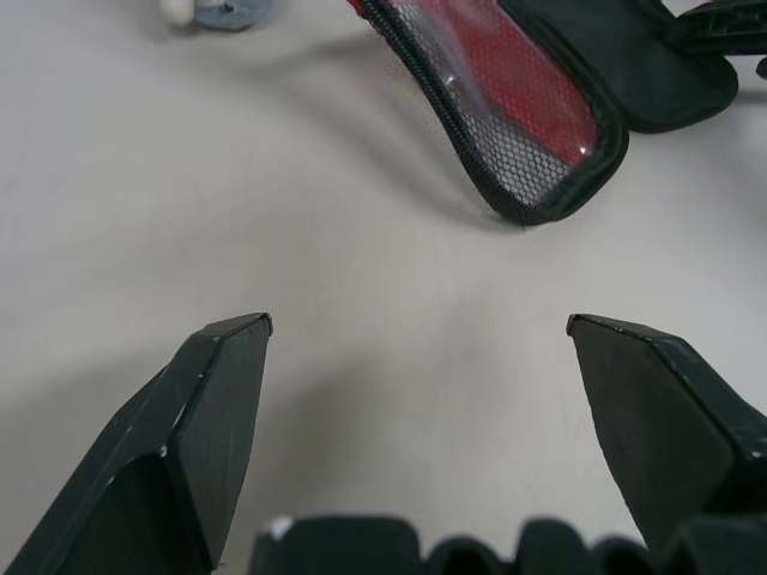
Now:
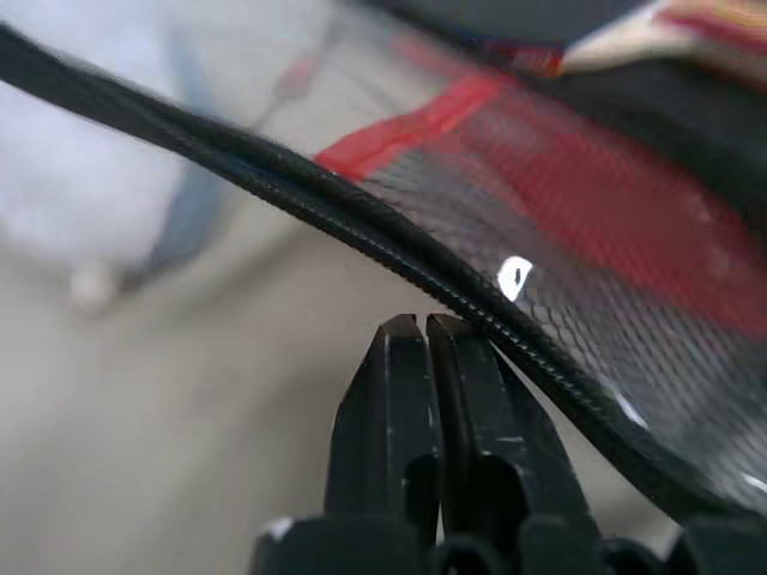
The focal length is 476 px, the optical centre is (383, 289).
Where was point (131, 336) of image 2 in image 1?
[205, 57]
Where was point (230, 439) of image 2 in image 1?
[276, 124]
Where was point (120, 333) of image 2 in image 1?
[196, 53]
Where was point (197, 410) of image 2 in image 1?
[253, 106]
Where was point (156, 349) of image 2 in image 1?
[223, 69]
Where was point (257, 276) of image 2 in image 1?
[299, 49]
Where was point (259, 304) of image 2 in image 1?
[300, 65]
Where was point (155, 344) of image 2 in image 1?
[222, 66]
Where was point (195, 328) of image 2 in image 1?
[253, 66]
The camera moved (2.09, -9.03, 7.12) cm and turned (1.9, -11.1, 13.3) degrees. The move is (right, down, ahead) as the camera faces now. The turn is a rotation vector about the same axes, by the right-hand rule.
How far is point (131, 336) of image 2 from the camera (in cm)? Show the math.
Match in image 1: (205, 57)
Lens distortion: small
Without the rotation = (205, 57) rotated by (-1.9, 11.1, -13.3) degrees = (263, 122)
Shift in y = 122 - 336 = -214 px
Pixels from centre = 122 - 289 = -167 px
Depth = (focal length * move down - pixels from centre * move ahead) / shift = (476 * (-9.03) - (-167) * 7.12) / (-214) = (-4298.28 - (-1189.04)) / (-214) = -3109.24 / (-214) = 14.5 cm
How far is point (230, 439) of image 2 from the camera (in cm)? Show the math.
Match in image 1: (276, 124)
Lens distortion: small
Without the rotation = (276, 124) rotated by (-1.9, 11.1, -13.3) degrees = (338, 163)
Shift in y = 163 - 439 = -276 px
Pixels from centre = 163 - 289 = -126 px
Depth = (focal length * move down - pixels from centre * move ahead) / shift = (476 * (-9.03) - (-126) * 7.12) / (-276) = (-4298.28 - (-897.12)) / (-276) = -3401.16 / (-276) = 12.3 cm
